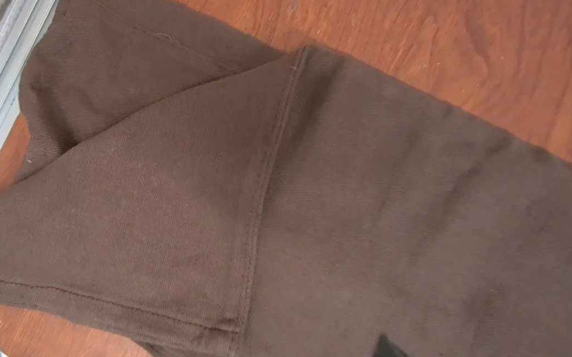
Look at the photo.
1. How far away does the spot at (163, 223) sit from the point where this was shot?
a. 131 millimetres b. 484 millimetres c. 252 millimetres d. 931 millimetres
c. 252 millimetres
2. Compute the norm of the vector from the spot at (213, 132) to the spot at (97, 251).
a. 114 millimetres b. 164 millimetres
a. 114 millimetres
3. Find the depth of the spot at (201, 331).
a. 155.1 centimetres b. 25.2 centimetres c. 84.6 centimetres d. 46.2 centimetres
b. 25.2 centimetres
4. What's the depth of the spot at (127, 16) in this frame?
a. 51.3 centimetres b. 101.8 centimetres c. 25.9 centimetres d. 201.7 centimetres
c. 25.9 centimetres
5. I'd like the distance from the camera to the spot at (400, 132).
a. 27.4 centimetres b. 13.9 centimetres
a. 27.4 centimetres
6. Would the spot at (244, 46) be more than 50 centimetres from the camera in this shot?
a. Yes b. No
b. No
